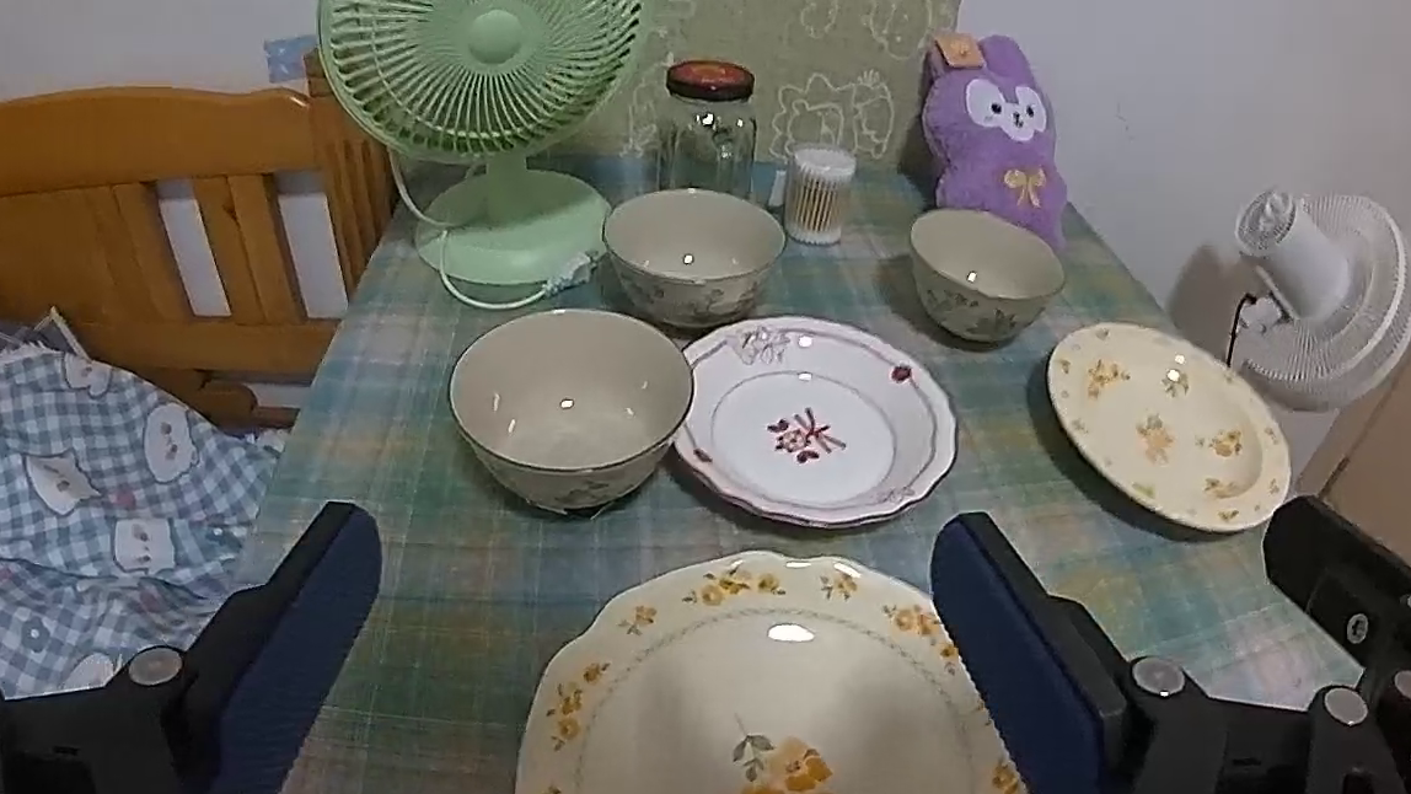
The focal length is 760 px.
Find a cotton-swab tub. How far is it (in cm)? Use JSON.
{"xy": [820, 196], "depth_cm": 62.8}
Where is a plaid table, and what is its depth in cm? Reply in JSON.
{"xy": [424, 552], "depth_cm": 37.6}
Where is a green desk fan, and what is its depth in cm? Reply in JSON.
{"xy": [486, 48], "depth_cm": 43.3}
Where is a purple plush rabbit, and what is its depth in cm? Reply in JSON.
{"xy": [998, 134], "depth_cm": 62.3}
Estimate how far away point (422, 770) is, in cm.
27.6
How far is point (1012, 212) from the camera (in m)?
0.621
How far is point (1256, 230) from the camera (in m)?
0.663
